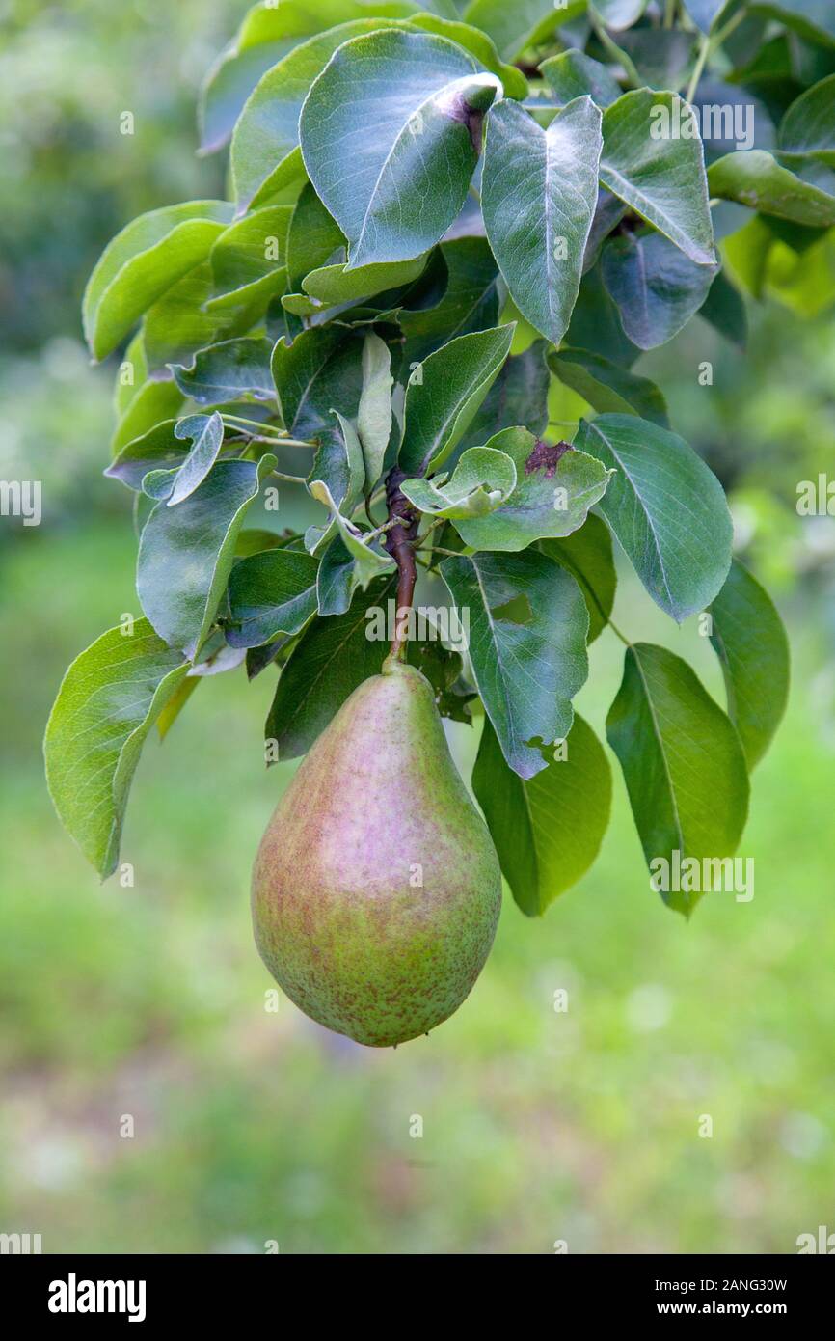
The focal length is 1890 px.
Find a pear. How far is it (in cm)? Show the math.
Position in the image: (378, 872)
Edge pixels: (370, 1046), (389, 657)
Apparent span = √((389 − 370)² + (1046 − 657)²) = 389 px
Physical span ≈ 9.9 cm
Distance = focal length × physical span ÷ apparent span = 1890 × 9.9 ÷ 389 = 48.1 cm
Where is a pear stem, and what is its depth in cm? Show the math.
Position in the image: (401, 556)
Edge pixels: (395, 467), (401, 659)
Apparent span = √((401 − 395)² + (659 − 467)²) = 192 px
Physical span ≈ 4.9 cm
Distance = focal length × physical span ÷ apparent span = 1890 × 4.9 ÷ 192 = 48.2 cm
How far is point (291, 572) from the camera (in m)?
0.485
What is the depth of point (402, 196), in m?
0.472
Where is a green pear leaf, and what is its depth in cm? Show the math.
Position in the image: (676, 763)
Edge pixels: (646, 643), (694, 905)
Apparent span = √((694 − 646)² + (905 − 643)²) = 266 px
Physical span ≈ 7.8 cm
Distance = focal length × physical span ÷ apparent span = 1890 × 7.8 ÷ 266 = 55.4 cm
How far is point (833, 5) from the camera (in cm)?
63.2
